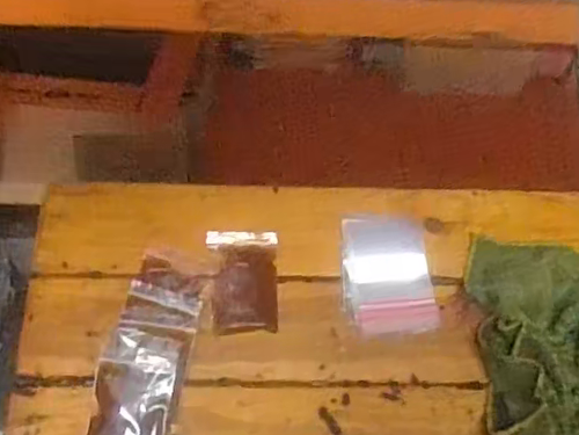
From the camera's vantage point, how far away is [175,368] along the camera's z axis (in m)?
0.576

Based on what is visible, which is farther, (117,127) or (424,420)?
(117,127)

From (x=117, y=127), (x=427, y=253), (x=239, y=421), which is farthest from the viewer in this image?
(x=117, y=127)

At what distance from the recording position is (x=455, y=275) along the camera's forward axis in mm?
626

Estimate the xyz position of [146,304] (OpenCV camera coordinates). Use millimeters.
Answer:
(-127, 77, 597)

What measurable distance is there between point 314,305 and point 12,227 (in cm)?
43.5

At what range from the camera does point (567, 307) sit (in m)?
0.581

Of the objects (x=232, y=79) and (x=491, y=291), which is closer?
(x=491, y=291)

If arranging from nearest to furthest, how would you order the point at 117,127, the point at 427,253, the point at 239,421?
the point at 239,421 < the point at 427,253 < the point at 117,127

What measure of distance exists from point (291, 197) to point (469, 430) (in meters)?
0.269

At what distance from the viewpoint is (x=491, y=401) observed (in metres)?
0.581

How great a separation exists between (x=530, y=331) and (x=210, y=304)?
0.914 ft

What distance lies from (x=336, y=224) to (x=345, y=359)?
5.10 inches

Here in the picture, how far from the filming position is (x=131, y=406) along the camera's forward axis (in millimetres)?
561

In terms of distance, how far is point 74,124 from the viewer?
27.86 inches

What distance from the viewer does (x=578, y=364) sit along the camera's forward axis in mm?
566

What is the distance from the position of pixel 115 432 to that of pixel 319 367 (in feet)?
0.595

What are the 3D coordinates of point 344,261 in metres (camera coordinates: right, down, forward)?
(0.052, 0.042, 0.632)

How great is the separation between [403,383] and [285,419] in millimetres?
109

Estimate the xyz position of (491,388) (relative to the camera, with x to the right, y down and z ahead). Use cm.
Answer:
(17.8, 15.0, 58.5)

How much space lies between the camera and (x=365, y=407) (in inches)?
22.87

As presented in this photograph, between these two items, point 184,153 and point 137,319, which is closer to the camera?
point 137,319

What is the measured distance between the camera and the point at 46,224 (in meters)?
0.638
